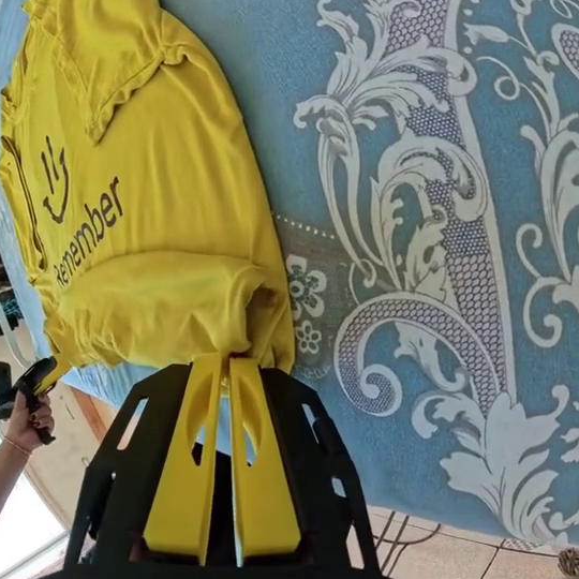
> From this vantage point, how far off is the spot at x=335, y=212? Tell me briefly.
Measured from the camera, the spot at x=335, y=212 is 0.168 meters away.
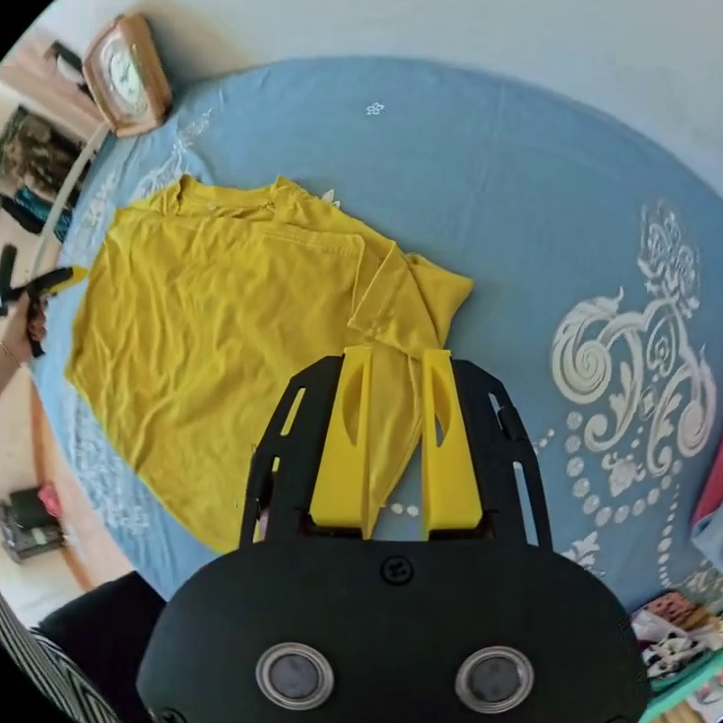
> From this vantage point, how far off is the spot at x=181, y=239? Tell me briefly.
Measured from the camera, the spot at x=181, y=239 is 0.353 meters away.
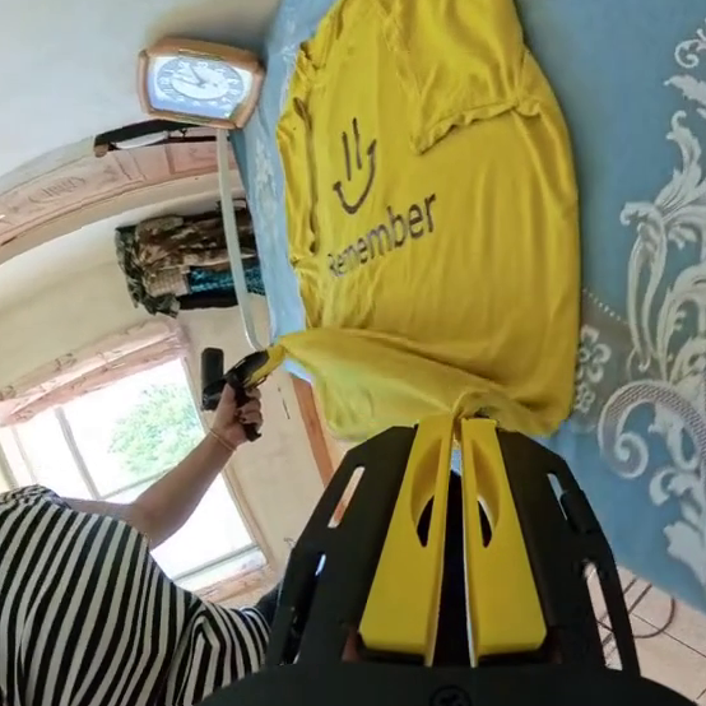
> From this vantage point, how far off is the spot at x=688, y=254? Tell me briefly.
Measured from the camera, the spot at x=688, y=254 is 0.137 meters away.
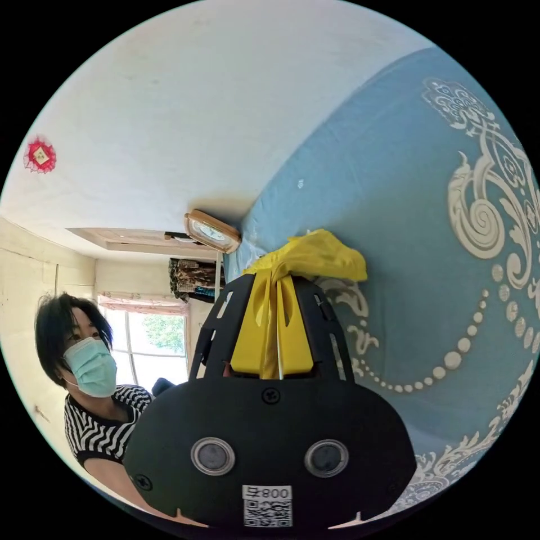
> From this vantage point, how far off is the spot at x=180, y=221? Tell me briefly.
Measured from the camera, the spot at x=180, y=221 is 1.031 meters away.
